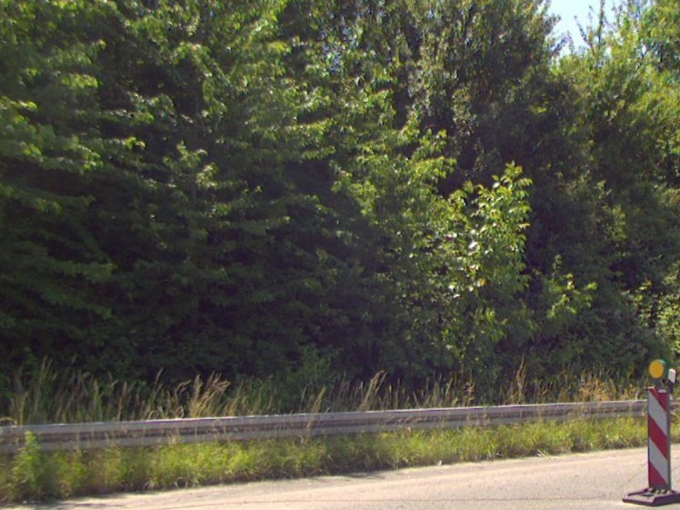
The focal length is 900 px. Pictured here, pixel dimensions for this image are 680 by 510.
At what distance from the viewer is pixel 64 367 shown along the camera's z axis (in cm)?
1471

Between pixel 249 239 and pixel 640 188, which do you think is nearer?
pixel 249 239

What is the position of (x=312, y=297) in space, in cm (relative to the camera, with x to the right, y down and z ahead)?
(-50, 80, 1742)

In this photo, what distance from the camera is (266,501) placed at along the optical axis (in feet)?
31.7

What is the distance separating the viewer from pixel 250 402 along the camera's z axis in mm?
13862

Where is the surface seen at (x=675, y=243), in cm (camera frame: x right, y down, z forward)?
(914, -34, 2387)

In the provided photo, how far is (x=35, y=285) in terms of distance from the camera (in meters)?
14.1

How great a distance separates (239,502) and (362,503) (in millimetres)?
1312

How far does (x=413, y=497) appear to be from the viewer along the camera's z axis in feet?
31.5

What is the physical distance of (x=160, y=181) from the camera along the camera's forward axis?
15.2m

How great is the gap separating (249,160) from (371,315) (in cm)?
340

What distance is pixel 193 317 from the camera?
17.0 metres

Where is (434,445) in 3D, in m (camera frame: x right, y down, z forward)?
(1.38, 2.70, 13.05)

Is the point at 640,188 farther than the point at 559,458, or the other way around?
the point at 640,188

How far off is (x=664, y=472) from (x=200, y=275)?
7.90 meters

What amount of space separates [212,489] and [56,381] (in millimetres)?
5100

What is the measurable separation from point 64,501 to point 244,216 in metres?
7.08

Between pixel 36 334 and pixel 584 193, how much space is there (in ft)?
45.4

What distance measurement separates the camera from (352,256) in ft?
55.6

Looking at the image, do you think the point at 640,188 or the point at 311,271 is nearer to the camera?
the point at 311,271

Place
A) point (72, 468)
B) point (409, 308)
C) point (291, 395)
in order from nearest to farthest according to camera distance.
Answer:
point (72, 468) → point (291, 395) → point (409, 308)

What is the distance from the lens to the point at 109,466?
34.8 ft

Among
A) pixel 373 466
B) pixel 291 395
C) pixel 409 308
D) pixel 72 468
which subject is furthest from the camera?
pixel 409 308
